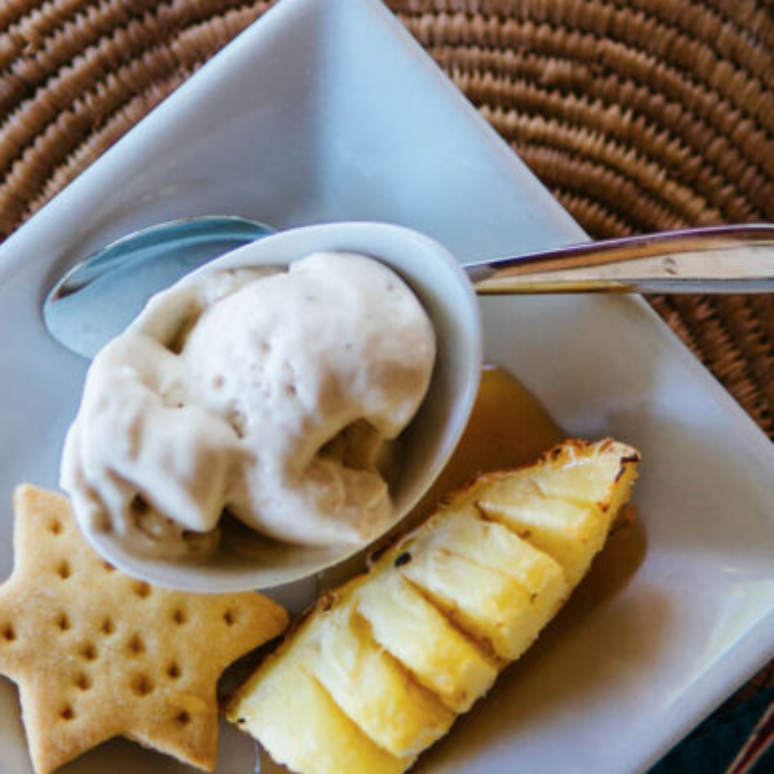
Hey, how wide's the sliced pineapple located at column 432, row 620? No need to be exact.
Around 4 cm across.

Give your best guess for how wide the scoop of ice cream is. No need to be exact.
Just about 6 cm.

Roughly how long would you say the sliced pineapple located at column 432, row 620 is? No need to be exact.
About 10 cm, I think.

Tell me how far it is between the sliced pineapple located at column 432, row 620 and the star-shaped cracker located at column 106, row 643. No need to be exact.
About 8 cm.

Work out how far the scoop of ice cream located at column 253, row 406 is from the spoon handle located at column 673, row 262. No need to be exact.
approx 11 cm

